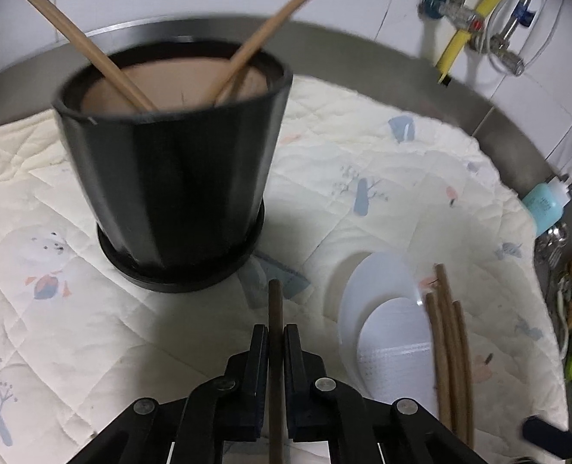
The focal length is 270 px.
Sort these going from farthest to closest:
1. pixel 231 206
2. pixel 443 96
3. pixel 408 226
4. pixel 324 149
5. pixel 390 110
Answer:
pixel 443 96 > pixel 390 110 > pixel 324 149 > pixel 408 226 > pixel 231 206

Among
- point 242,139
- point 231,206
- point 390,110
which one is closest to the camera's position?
point 242,139

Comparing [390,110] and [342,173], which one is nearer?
[342,173]

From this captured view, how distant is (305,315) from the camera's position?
0.498 ft

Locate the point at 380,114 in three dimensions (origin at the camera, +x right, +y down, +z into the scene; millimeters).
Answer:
(109, -139, 274)

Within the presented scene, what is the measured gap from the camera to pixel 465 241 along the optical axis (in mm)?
233

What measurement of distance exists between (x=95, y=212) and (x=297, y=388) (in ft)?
0.367

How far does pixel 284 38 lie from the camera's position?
198mm

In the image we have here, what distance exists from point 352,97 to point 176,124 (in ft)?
0.827

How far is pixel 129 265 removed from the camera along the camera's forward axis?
0.416 feet

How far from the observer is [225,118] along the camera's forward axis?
73 millimetres

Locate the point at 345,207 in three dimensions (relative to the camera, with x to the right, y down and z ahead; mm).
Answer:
(48, -21, 212)

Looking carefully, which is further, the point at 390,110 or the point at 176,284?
the point at 390,110

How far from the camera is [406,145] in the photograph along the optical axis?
0.966 ft

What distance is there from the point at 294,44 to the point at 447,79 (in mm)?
235

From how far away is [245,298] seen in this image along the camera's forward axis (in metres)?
0.149

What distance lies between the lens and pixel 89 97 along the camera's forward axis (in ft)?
0.287

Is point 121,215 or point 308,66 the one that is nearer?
point 121,215

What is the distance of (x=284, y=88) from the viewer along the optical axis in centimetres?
8.8

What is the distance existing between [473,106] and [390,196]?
316 mm

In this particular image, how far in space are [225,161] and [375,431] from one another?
0.101 meters

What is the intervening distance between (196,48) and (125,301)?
15.2 cm

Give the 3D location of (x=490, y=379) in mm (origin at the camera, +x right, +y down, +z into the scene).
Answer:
(173, 115, 146)
